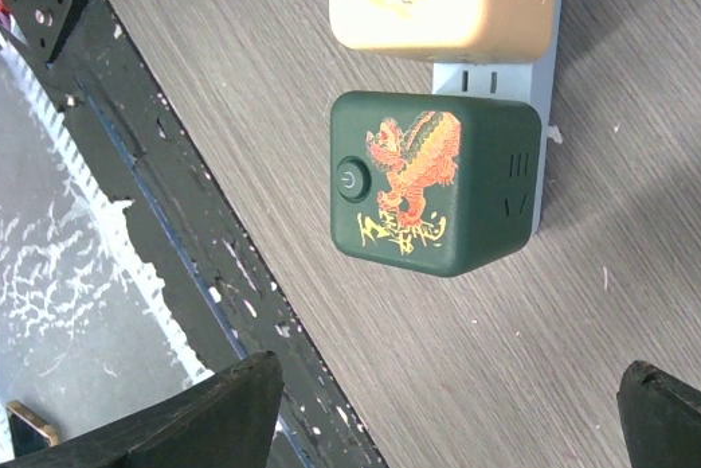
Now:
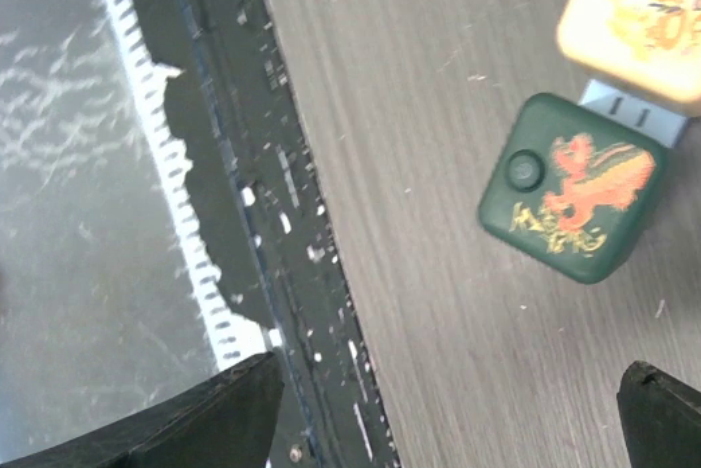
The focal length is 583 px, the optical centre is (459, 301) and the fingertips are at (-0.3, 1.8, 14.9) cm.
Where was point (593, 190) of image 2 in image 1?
[416, 173]
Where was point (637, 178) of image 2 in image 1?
[449, 144]
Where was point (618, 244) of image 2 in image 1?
[464, 222]
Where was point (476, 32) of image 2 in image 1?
[340, 66]
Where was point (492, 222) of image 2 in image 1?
[344, 243]
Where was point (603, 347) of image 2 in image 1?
[565, 339]
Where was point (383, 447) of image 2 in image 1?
out of view
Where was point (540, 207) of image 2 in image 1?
[378, 211]
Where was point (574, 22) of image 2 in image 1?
[337, 9]
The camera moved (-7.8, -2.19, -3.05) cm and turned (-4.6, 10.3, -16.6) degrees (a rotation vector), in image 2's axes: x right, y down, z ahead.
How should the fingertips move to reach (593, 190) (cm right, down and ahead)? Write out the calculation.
In image 1: (416, 173)
Lens distortion: small
Without the rotation = (416, 173) rotated by (4.6, -10.3, 16.6) degrees = (355, 97)
Shift in x = 355 − 593 = -238 px
Pixels from centre = 355 − 459 = -104 px
Depth = (focal length × move right − pixels from centre × move ahead) / shift = (583 × (-7.8) − (-104) × (-3.05)) / (-238) = (-4547.4 − 317.2) / (-238) = -4864.6 / (-238) = 20.4 cm
Right of the camera = (x − centre x) × depth / focal length = (593 − 459) × 20.4 / 583 = 4.7 cm
Down from the camera = (y − centre y) × depth / focal length = (190 − 301) × 20.4 / 583 = -3.9 cm
From the fingertips = (right, down, depth) − fingertips = (4.7, -3.9, 20.4) − (-0.3, 1.8, 14.9) = (5.0, -5.7, 5.5) cm
Between the fingers? no
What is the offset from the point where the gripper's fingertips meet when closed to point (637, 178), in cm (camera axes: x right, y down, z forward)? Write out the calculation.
In image 1: (449, 144)
Lens distortion: small
Without the rotation = (449, 144) rotated by (4.6, -10.3, 16.6) degrees = (397, 79)
Shift in x = 397 − 637 = -240 px
Pixels from centre = 397 − 459 = -62 px
Depth = (focal length × move right − pixels from centre × move ahead) / shift = (583 × (-7.8) − (-62) × (-3.05)) / (-240) = (-4547.4 − 189.1) / (-240) = -4736.5 / (-240) = 19.7 cm
Right of the camera = (x − centre x) × depth / focal length = (637 − 459) × 19.7 / 583 = 6.0 cm
Down from the camera = (y − centre y) × depth / focal length = (178 − 301) × 19.7 / 583 = -4.2 cm
From the fingertips = (right, down, depth) − fingertips = (6.0, -4.2, 19.7) − (-0.3, 1.8, 14.9) = (6.3, -6.0, 4.8) cm
Between the fingers? no
